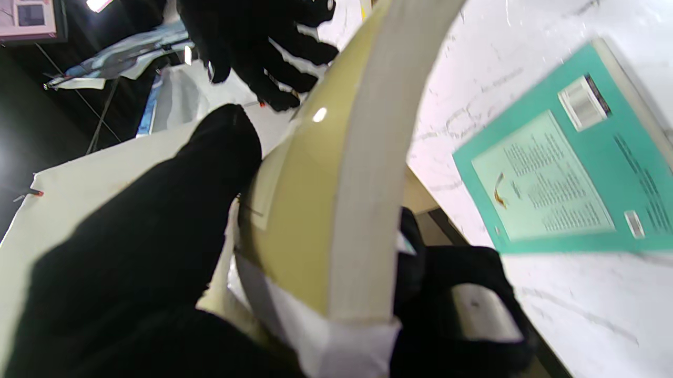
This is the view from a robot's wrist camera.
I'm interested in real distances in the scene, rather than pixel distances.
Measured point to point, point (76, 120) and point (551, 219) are 172.0 inches apart.
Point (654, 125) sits 6.6 inches from the camera.
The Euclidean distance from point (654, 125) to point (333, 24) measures 26.6 inches.
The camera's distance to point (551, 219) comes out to 10.3 inches.
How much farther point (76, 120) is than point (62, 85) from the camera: 75.7 inches.
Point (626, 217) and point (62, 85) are 75.2 inches apart.
